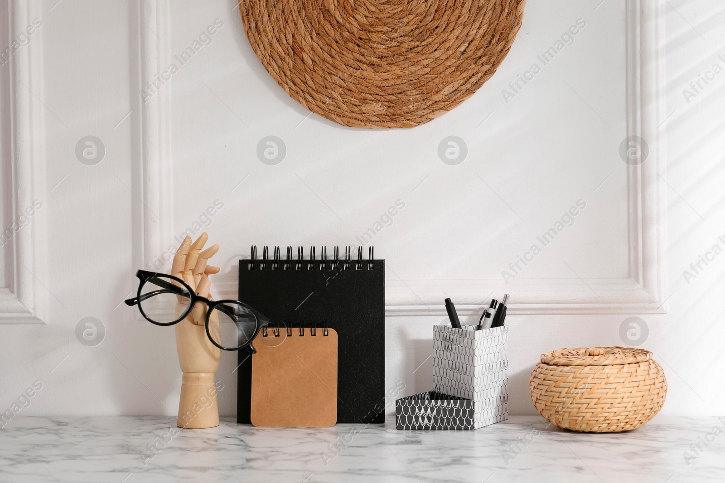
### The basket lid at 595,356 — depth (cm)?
About 78.3 cm from the camera.

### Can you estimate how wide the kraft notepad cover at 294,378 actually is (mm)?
Looks like 93 mm.

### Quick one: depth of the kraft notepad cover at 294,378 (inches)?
It's about 31.7 in away.

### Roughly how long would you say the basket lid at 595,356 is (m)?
I'd put the basket lid at 595,356 at 0.114 m.

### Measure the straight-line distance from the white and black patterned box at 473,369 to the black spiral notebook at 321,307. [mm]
Looks like 183 mm.

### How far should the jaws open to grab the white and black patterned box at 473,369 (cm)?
Somewhere near 11.3 cm.

